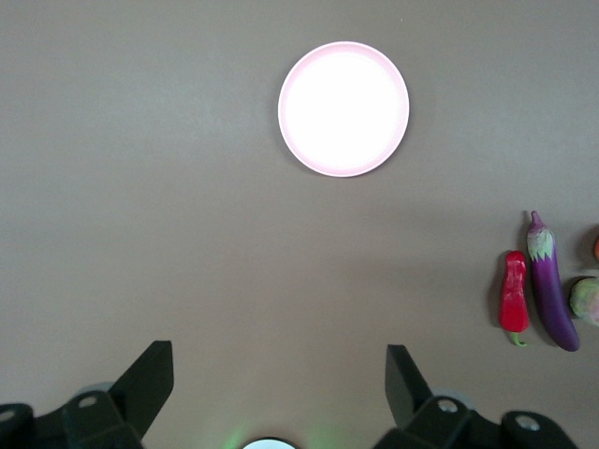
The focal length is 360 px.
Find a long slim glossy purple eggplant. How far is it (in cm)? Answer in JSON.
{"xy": [552, 304], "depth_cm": 58.3}
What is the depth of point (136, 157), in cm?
60.7
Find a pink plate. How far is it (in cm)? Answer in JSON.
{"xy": [343, 102], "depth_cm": 56.6}
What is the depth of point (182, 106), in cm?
58.7
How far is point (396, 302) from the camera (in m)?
0.63
